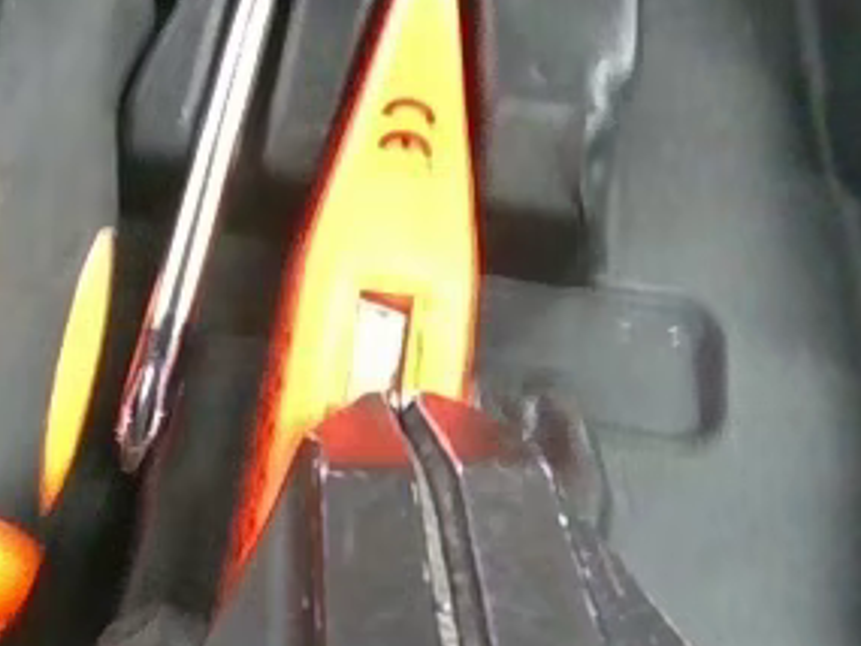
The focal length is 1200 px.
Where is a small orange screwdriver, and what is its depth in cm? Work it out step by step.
Position in the image: (382, 282)
Endpoints: (314, 208), (477, 243)
Size in pixels = √((477 − 314)² + (243 − 208)²) = 167 px
Physical size ≈ 1.7 cm
Distance = focal length × physical size ÷ size in pixels = 1200 × 1.7 ÷ 167 = 12.2 cm
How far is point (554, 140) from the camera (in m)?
0.133
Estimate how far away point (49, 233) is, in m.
0.120
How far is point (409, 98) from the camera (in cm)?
12.9
